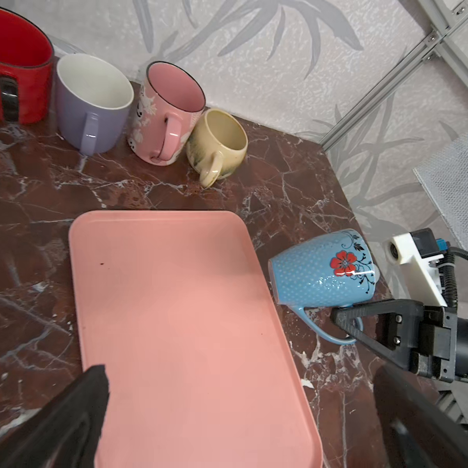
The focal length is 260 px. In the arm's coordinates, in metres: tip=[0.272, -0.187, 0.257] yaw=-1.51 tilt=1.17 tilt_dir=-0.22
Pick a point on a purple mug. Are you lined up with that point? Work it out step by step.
Purple mug: at (95, 90)
Spot straight below the gripper: (105, 417)
Gap right in the picture ≈ -0.123 m
Gap up in the picture ≈ 0.351 m
Picture right, in the arm's axes = (cos(yaw), sin(yaw)) = (cos(-1.51), sin(-1.51)) = (0.061, -0.998)
Picture up, in the arm's axes = (-sin(yaw), cos(yaw)) = (0.998, 0.061)
Move = gap right × picture right + gap up × picture up = -0.123 × (0.061, -0.998) + 0.351 × (0.998, 0.061) = (0.343, 0.144) m
Target = tip + move = (0.272, -0.187) + (0.343, 0.144) = (0.615, -0.043) m
Length of the move = √(0.343² + 0.144²) = 0.372 m
Lined up (within 0.02 m)? 0.372 ≥ 0.02, so no
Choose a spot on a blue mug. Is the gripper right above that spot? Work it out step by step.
Blue mug: at (324, 273)
Spot straight below the gripper: (105, 417)
Gap right in the picture ≈ 0.152 m
Gap up in the picture ≈ 0.115 m
Picture right, in the arm's axes = (cos(yaw), sin(yaw)) = (cos(-1.51), sin(-1.51)) = (0.061, -0.998)
Picture up, in the arm's axes = (-sin(yaw), cos(yaw)) = (0.998, 0.061)
Move = gap right × picture right + gap up × picture up = 0.152 × (0.061, -0.998) + 0.115 × (0.998, 0.061) = (0.124, -0.145) m
Target = tip + move = (0.272, -0.187) + (0.124, -0.145) = (0.396, -0.332) m
Length of the move = √(0.124² + (-0.145)²) = 0.191 m
Lined up (within 0.02 m)? 0.191 ≥ 0.02, so no
